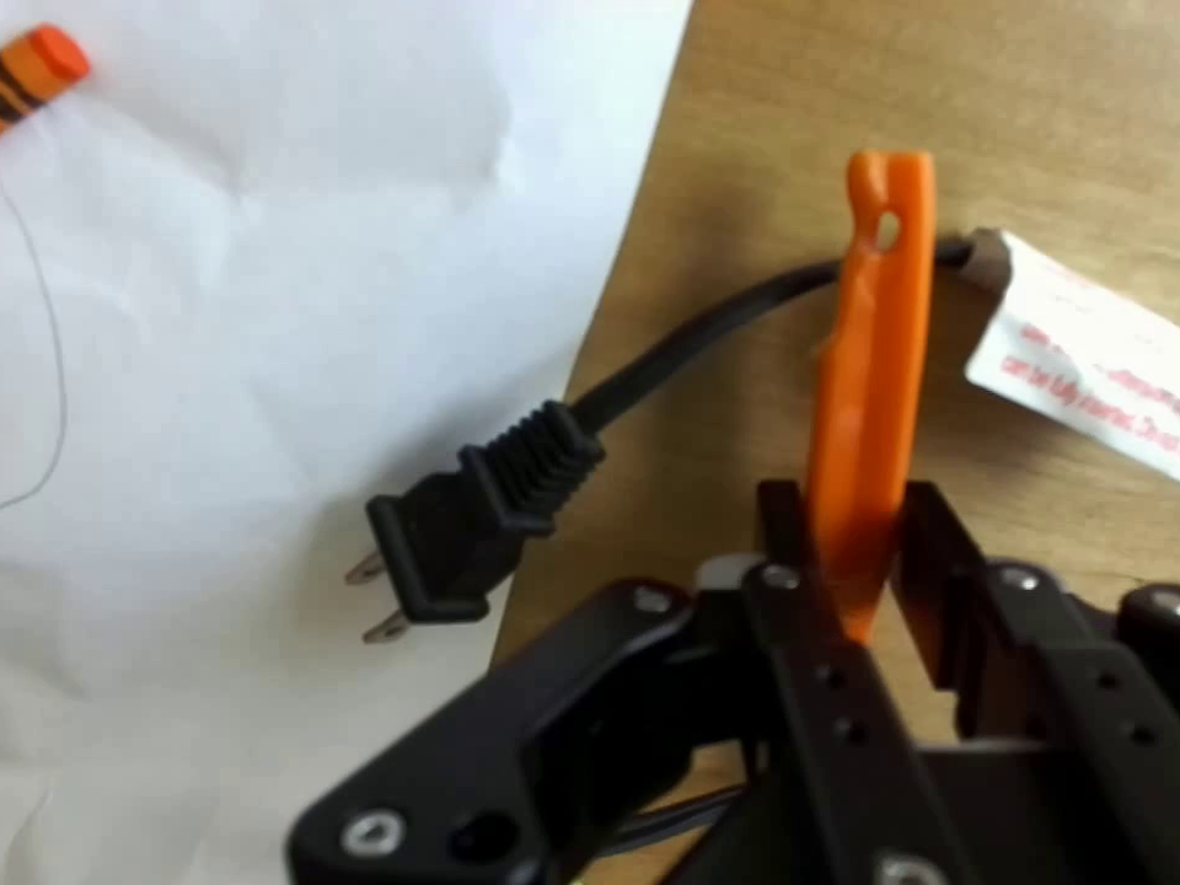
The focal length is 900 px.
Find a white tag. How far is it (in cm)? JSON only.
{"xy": [1084, 358], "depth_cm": 14.7}
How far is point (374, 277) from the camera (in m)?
0.148
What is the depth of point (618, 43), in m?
0.136
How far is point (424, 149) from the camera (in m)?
0.140
